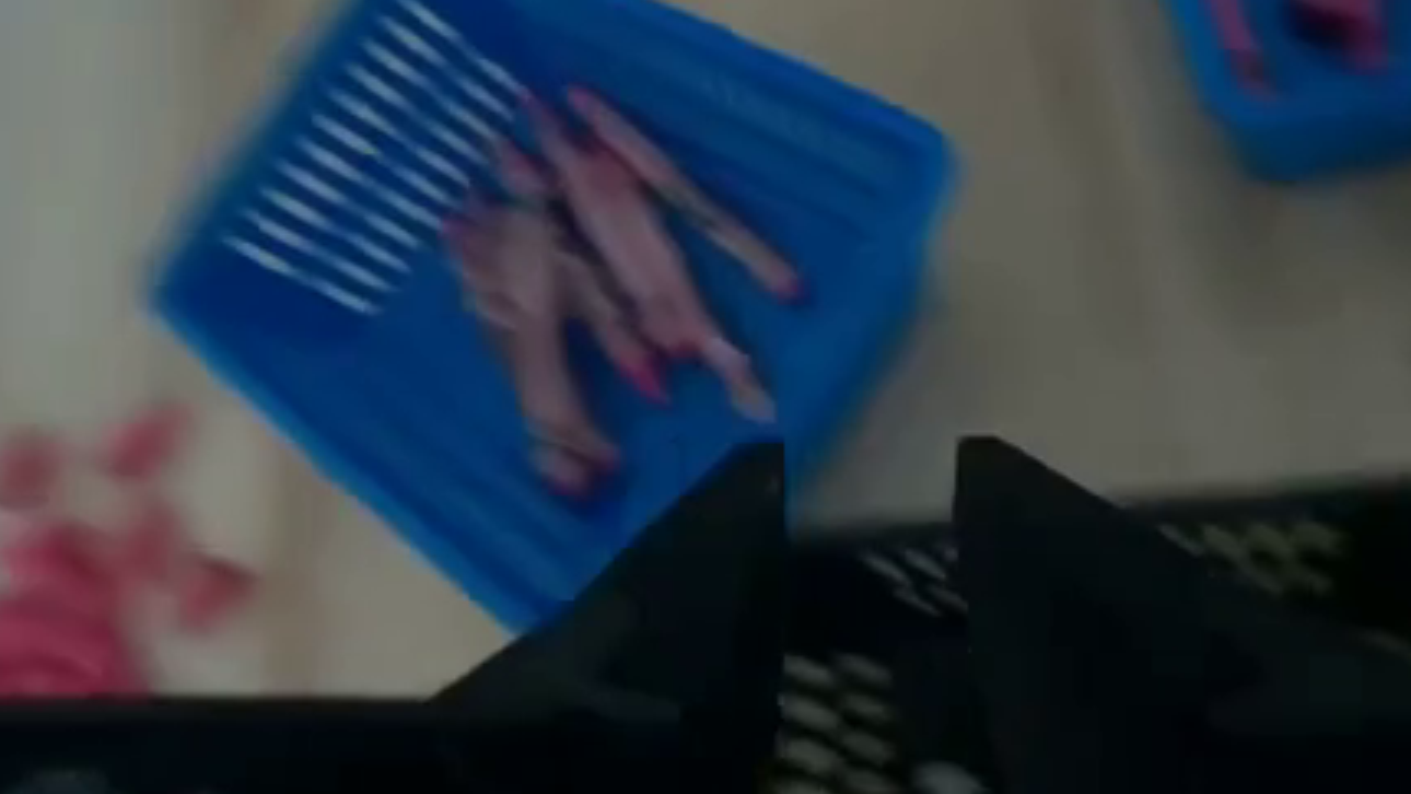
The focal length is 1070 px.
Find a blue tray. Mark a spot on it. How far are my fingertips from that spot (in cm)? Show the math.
Where the fingertips would meet: at (889, 493), depth ≈ 11.0 cm
Blue tray: at (306, 287), depth ≈ 26.4 cm
Ahead = object depth - fingertip depth = 26.4 - 11.0 = 15.4 cm
Right of the fingertips ≈ -13.1 cm
Down from the fingertips ≈ -2.4 cm
Distance = √(ahead² + right² + down²) = √(15.4² + (-13.1)² + (-2.4)²) = 20.4 cm
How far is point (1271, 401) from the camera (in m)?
0.209
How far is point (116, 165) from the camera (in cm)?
34.3
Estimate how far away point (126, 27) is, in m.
0.363
